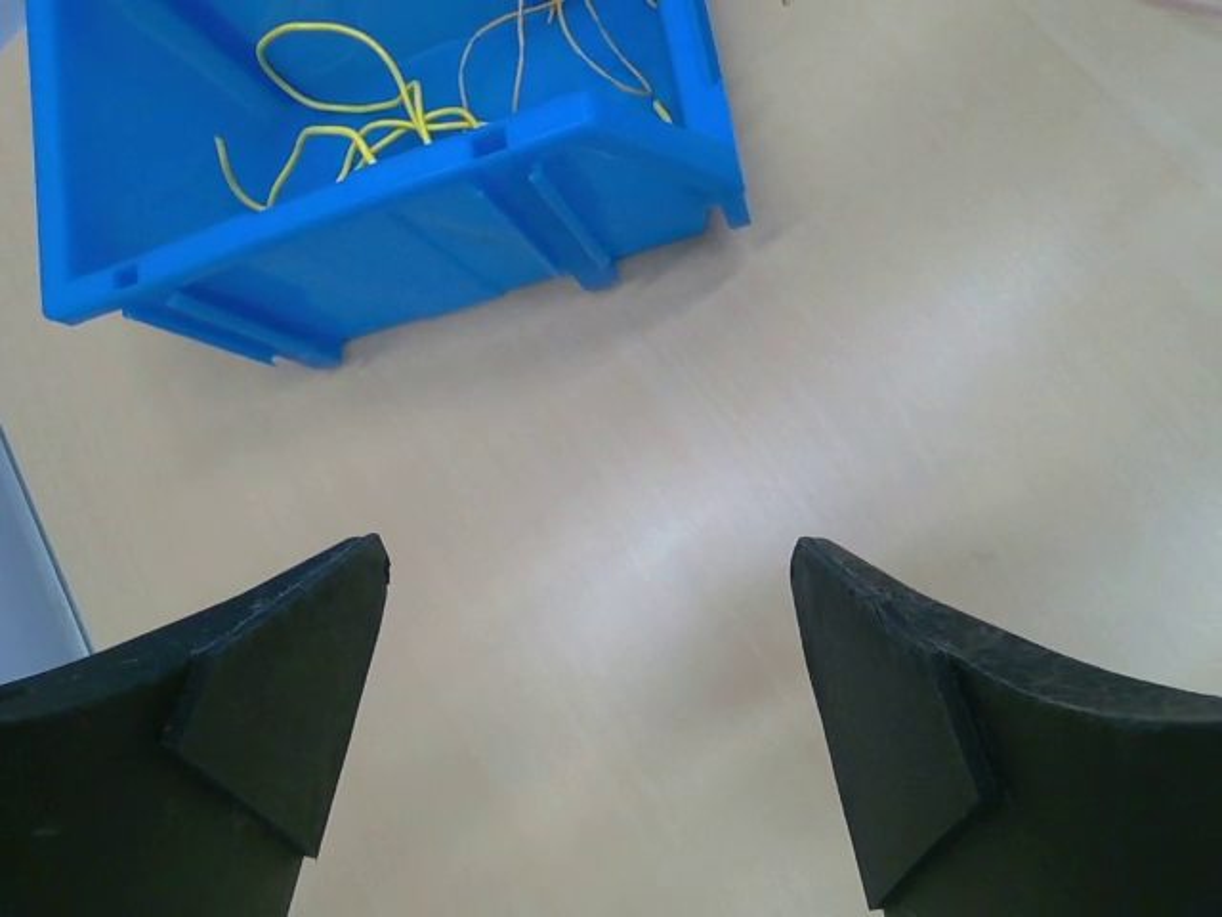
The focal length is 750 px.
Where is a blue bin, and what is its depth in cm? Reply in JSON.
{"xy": [575, 182], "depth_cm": 23.5}
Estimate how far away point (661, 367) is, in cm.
30.5
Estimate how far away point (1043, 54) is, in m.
0.28
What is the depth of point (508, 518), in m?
0.32
